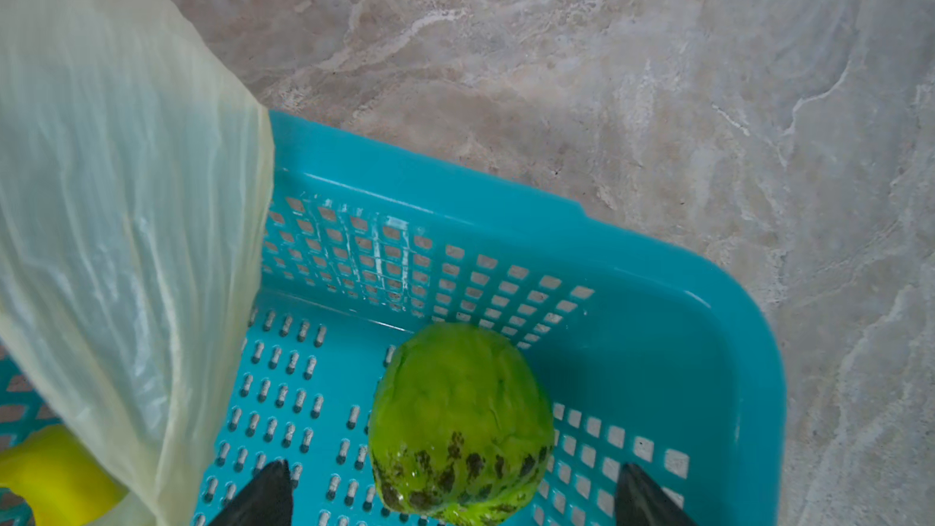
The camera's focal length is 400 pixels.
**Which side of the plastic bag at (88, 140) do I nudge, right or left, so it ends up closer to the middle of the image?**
Left.

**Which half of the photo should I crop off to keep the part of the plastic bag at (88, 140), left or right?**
Right.

